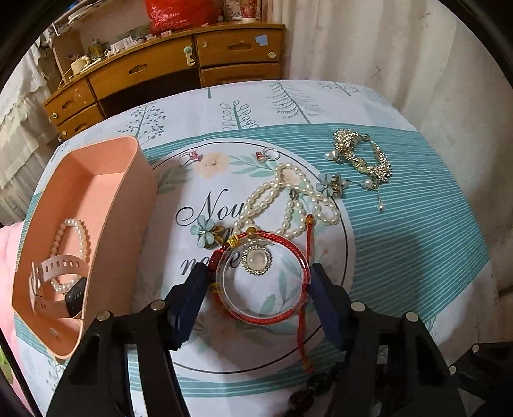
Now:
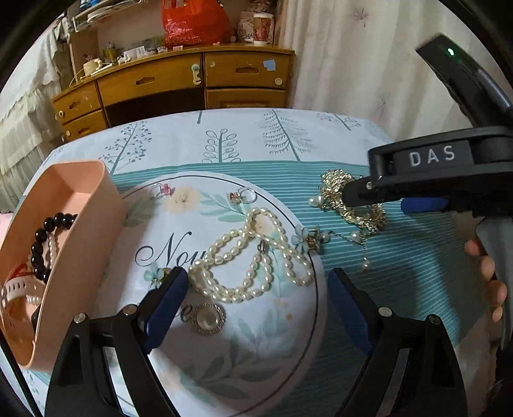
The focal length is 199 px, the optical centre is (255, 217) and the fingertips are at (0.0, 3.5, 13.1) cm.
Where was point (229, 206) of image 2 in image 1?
[257, 164]
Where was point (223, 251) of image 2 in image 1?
[259, 201]
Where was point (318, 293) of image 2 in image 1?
[346, 230]
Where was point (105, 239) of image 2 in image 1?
[143, 208]
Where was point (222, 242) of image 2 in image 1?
[257, 193]
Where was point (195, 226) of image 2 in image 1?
[230, 183]
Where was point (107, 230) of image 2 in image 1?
[144, 199]
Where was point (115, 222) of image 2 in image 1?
[149, 192]
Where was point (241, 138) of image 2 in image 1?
[254, 107]
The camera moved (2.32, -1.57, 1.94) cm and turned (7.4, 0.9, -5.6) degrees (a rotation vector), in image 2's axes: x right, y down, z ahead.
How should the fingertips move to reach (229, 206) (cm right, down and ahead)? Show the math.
Match in image 1: (257, 164)
Lens distortion: small
Corrected for the turn = (257, 164) rotated by (-7.4, -0.9, 5.6) degrees = (258, 191)
Shift in x = 258 - 229 = 29 px
Pixels from centre = 258 - 255 = 3 px
Depth = (focal length * move right - pixels from centre * move ahead) / shift = (199 * 2.32 - 3 * 1.94) / 29 = (461.68 - 5.82) / 29 = 455.86 / 29 = 15.7 cm
Right of the camera = (x - centre x) * depth / focal length = (229 - 255) * 15.7 / 199 = -2.1 cm
Down from the camera = (y - centre y) * depth / focal length = (206 - 217) * 15.7 / 199 = -0.9 cm
Offset = (right, down, depth) - fingertips = (-2.1, -0.9, 15.7) - (0.0, 3.5, 13.1) = (-2.1, -4.4, 2.6) cm
Between the fingers? no
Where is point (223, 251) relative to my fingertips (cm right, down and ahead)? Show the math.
Match in image 1: (259, 201)
Lens distortion: small
Corrected for the turn = (259, 201) rotated by (-7.4, -0.9, 5.6) degrees = (256, 227)
Shift in x = 256 - 223 = 33 px
Pixels from centre = 256 - 255 = 1 px
Depth = (focal length * move right - pixels from centre * move ahead) / shift = (199 * 2.32 - 1 * 1.94) / 33 = (461.68 - 1.94) / 33 = 459.74 / 33 = 13.9 cm
Right of the camera = (x - centre x) * depth / focal length = (223 - 255) * 13.9 / 199 = -2.2 cm
Down from the camera = (y - centre y) * depth / focal length = (251 - 217) * 13.9 / 199 = 2.4 cm
Offset = (right, down, depth) - fingertips = (-2.2, 2.4, 13.9) - (0.0, 3.5, 13.1) = (-2.2, -1.1, 0.8) cm
Between the fingers? maybe
